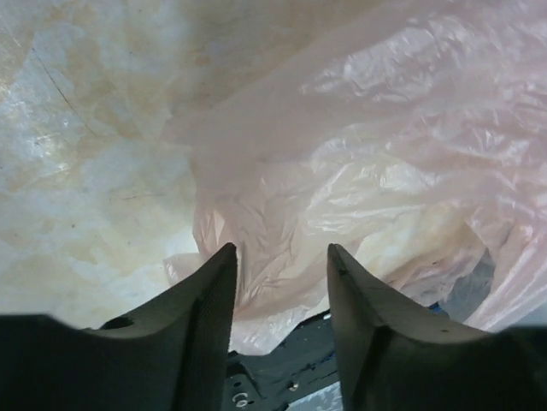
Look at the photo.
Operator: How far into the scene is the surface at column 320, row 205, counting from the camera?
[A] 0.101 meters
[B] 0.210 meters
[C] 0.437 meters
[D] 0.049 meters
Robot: [B]
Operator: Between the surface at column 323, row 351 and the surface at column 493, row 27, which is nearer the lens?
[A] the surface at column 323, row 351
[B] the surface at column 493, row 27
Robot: [B]
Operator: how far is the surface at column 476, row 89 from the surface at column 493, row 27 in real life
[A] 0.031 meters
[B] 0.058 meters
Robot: [A]
